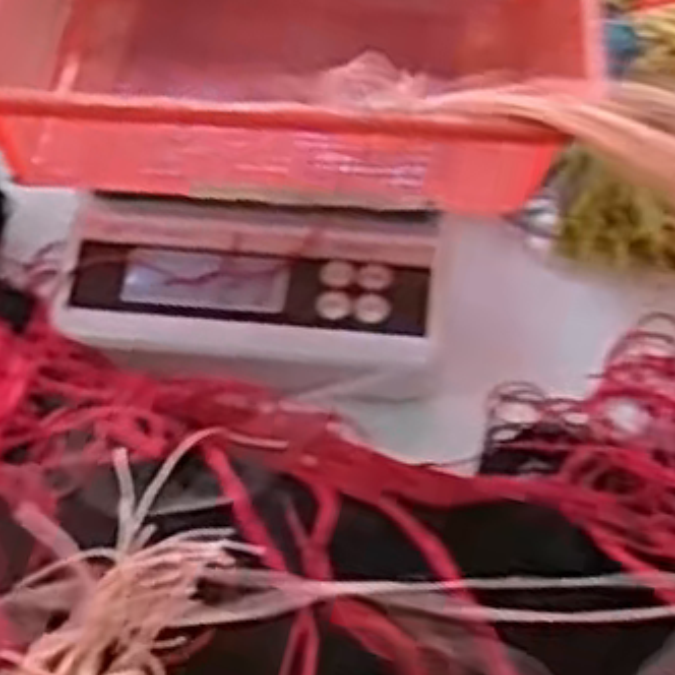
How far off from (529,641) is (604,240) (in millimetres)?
214

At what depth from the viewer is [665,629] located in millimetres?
421

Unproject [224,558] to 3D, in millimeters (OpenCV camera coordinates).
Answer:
(-36, 71, 436)

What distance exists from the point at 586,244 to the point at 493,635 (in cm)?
21.7

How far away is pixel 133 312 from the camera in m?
0.53

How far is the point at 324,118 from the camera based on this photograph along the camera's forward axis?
0.49m

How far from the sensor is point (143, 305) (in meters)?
0.54

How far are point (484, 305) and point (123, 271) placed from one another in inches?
6.51

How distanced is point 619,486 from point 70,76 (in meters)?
0.29

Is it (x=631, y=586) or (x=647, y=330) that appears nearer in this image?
(x=631, y=586)

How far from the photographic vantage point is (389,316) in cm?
53.4

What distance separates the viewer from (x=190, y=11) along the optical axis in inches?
25.50

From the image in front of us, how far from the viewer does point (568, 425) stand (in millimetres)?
523

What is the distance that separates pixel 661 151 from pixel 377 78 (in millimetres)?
108

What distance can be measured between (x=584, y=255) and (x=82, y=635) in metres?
0.28

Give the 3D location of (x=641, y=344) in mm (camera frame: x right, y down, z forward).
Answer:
(123, 3, 554)

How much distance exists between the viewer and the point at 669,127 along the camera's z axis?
1.566 feet

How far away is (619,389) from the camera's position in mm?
537

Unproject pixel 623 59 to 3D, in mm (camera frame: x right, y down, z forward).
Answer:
(119, -115, 569)
